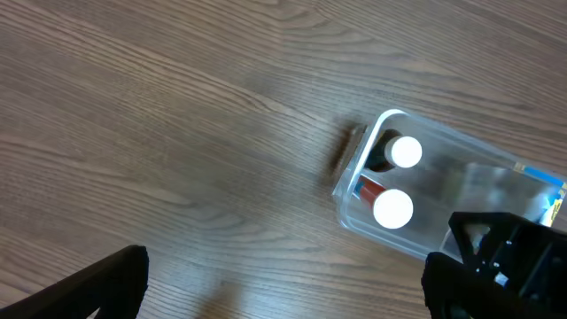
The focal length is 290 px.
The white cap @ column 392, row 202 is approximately 3.4 cm in width.
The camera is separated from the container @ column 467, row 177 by 39.6 cm.
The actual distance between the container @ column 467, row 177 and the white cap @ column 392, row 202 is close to 21.8 cm.
